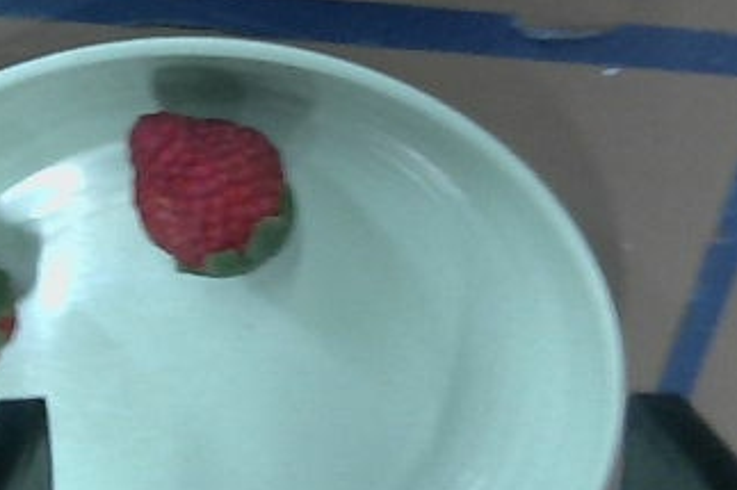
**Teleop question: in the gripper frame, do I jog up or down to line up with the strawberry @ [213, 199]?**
It's up in the gripper's frame.

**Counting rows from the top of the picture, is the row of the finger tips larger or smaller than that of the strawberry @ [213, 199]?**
The row number is larger for the finger tips.

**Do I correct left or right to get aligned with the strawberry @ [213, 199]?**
It's left for the strawberry @ [213, 199].

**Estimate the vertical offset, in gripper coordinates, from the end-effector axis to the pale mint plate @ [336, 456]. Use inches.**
Go 2.2 inches down.

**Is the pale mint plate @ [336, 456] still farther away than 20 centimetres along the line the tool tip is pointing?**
no

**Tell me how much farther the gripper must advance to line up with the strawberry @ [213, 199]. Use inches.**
2.0 inches from the fingertips.

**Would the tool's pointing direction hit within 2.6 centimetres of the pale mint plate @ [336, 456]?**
no

